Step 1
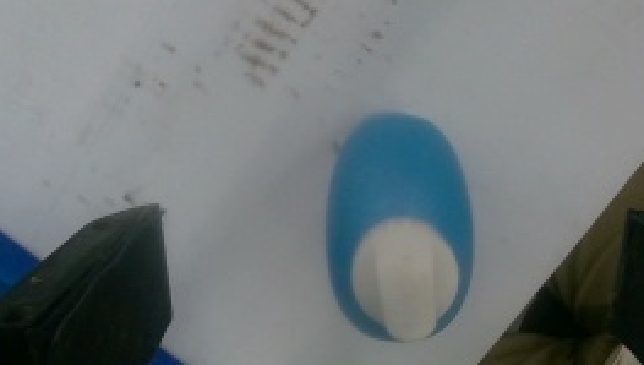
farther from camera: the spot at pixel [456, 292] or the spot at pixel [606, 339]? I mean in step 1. spot at pixel [606, 339]
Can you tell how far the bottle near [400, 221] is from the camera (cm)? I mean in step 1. 17.0
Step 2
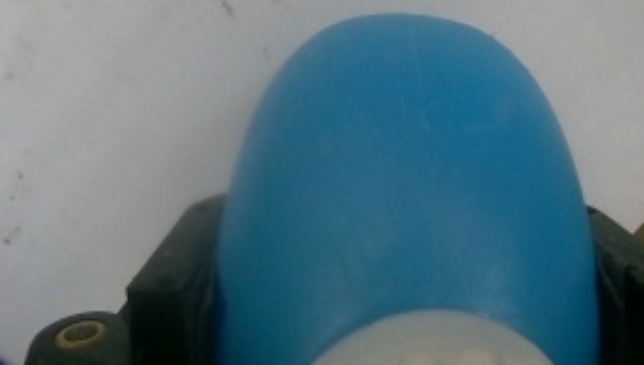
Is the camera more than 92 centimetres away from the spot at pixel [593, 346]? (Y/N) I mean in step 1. N.
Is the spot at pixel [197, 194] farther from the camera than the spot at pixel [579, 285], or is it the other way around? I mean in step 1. spot at pixel [579, 285]
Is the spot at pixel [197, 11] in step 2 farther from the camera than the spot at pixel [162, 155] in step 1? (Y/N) N.
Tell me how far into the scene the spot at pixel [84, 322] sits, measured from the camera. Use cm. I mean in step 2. 7.3
